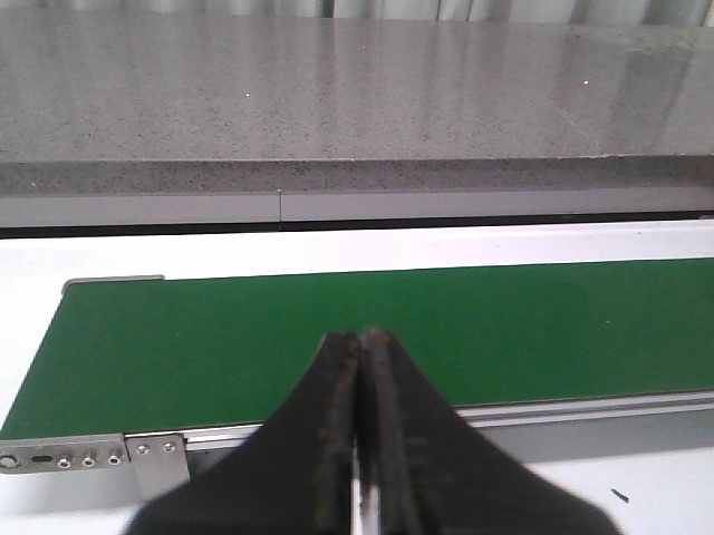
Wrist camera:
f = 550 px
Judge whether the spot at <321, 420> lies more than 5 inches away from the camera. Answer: No
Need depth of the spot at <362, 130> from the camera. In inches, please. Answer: 26.0 inches
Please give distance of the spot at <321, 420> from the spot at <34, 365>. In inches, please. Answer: 14.9 inches
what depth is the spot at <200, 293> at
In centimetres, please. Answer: 44.7 centimetres
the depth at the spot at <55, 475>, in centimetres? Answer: 38.9 centimetres
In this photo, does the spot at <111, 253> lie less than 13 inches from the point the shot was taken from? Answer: No
